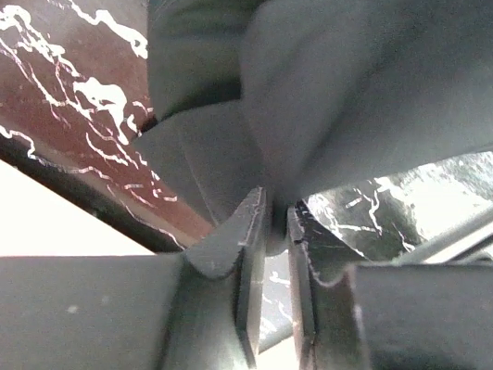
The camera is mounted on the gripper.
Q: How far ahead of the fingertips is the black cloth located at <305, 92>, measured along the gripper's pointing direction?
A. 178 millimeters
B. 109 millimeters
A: B
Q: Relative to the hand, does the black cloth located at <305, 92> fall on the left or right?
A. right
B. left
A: A
